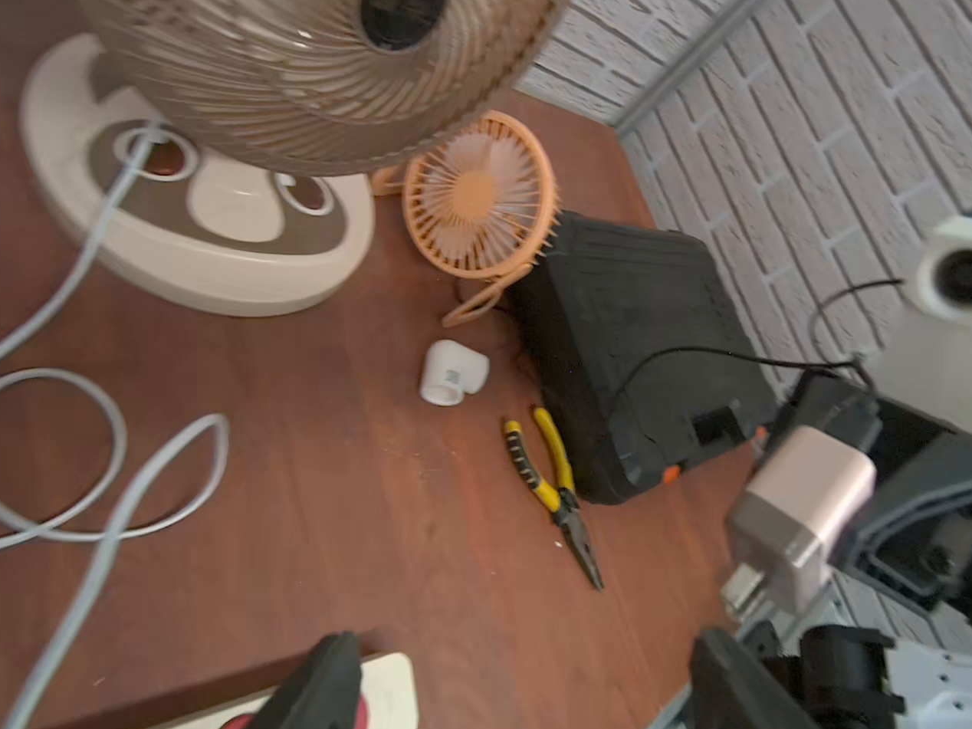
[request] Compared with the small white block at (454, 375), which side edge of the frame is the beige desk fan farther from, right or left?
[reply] right
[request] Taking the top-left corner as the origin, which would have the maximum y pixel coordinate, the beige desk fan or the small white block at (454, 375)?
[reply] the small white block
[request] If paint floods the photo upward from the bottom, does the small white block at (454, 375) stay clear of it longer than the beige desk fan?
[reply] no
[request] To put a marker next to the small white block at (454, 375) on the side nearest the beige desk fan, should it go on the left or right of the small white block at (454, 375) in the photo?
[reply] left
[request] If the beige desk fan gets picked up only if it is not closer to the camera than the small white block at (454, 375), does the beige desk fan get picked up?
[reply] no
